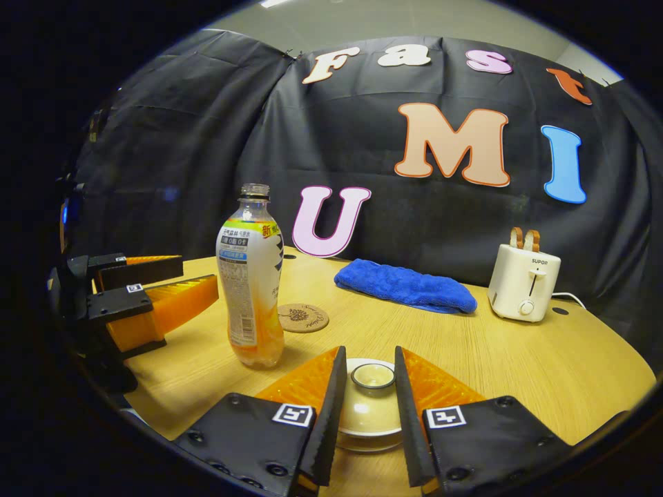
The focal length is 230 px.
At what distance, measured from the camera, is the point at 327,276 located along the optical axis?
602 millimetres

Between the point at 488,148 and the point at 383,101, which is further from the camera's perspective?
the point at 383,101

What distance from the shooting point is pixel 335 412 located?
0.074m

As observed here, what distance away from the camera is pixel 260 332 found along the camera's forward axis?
0.595 ft

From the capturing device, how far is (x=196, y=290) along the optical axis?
143 millimetres

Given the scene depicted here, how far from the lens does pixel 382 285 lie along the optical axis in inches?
18.81

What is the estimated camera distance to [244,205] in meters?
0.170

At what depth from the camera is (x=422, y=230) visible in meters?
0.664

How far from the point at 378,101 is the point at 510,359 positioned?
992 millimetres

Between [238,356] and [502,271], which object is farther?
[502,271]

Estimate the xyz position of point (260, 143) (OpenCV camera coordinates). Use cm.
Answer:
(-41.7, -63.5, 102.8)

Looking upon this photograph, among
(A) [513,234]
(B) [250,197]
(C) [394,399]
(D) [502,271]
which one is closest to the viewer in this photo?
(C) [394,399]

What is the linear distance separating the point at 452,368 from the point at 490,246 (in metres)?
0.514

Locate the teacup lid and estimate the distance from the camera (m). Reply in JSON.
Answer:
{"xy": [371, 386], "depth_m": 0.101}

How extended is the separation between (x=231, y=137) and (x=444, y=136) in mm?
1018

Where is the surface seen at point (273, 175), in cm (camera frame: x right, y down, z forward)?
(-28.8, -38.8, 97.8)

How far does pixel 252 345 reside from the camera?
0.179m

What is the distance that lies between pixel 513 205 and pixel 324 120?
0.835 m
